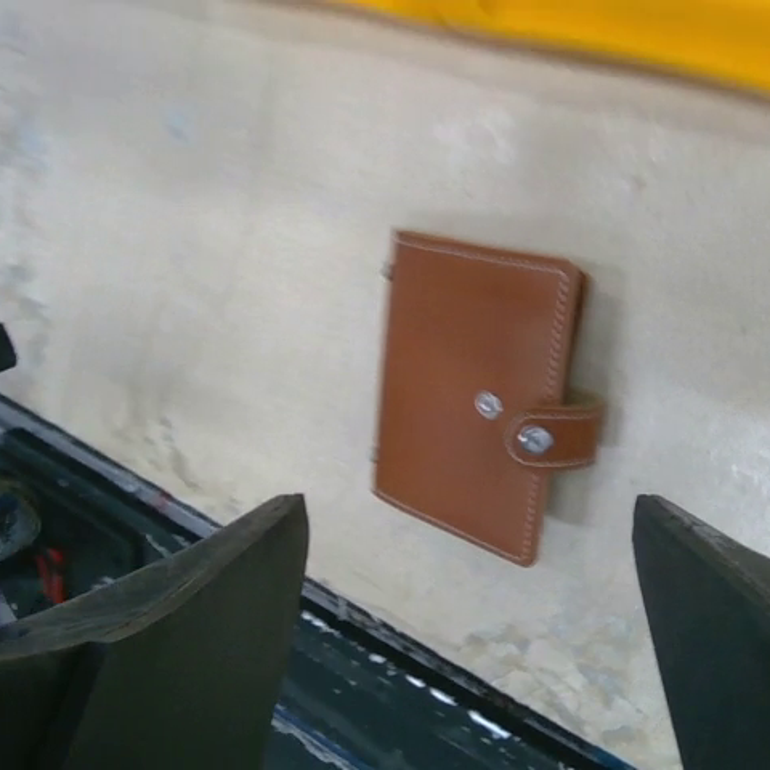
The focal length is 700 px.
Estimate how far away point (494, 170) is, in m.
0.241
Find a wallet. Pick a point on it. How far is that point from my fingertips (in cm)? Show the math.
Where the fingertips would meet: at (471, 518), depth: about 14.8 cm
Wallet: at (483, 429), depth: about 23.8 cm
Forward = object depth - fingertip depth = 23.8 - 14.8 = 9.0 cm
Right of the fingertips: about 0.3 cm
Down from the fingertips: about -1.4 cm
Straight-line distance = sqrt(forward^2 + right^2 + down^2) = sqrt(9.0^2 + 0.3^2 + (-1.4)^2) = 9.1 cm
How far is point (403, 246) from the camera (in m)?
0.247
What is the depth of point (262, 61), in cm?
27.7
